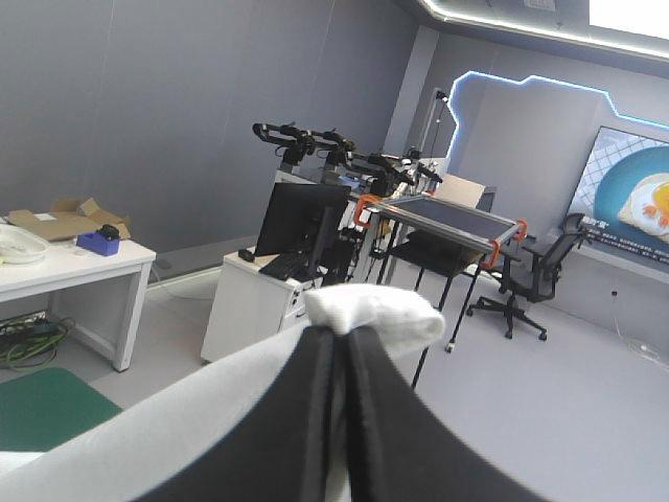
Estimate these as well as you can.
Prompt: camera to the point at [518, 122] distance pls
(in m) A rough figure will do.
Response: ~3.96 m

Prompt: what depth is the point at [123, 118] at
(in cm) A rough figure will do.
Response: ~214 cm

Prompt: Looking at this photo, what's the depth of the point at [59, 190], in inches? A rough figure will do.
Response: ~79 in

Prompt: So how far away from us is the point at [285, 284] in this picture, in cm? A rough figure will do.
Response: ~186 cm

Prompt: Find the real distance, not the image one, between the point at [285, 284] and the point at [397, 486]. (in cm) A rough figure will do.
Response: ~181 cm

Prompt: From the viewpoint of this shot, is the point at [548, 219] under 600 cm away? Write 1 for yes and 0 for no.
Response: 1

